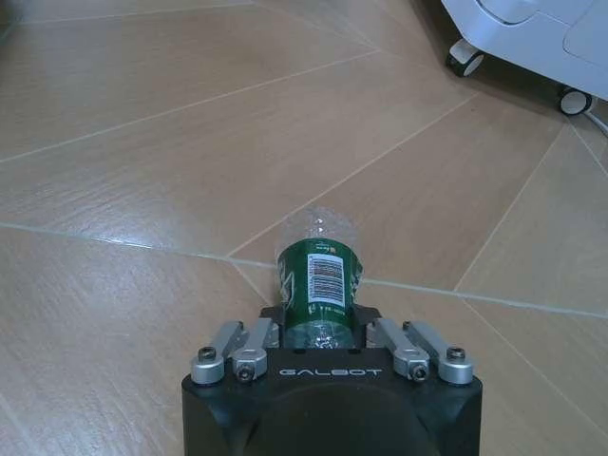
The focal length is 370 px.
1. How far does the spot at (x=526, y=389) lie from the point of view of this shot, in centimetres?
Roughly 29.3 cm from the viewpoint.
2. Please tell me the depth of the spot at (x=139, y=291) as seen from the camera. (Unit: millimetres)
Estimated at 238 mm.
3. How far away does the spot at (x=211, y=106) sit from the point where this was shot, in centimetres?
35.9 cm from the camera.
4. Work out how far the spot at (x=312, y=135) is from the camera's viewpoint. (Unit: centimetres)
38.6 cm, roughly.
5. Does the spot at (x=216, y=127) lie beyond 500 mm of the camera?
no
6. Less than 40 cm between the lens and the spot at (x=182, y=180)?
yes
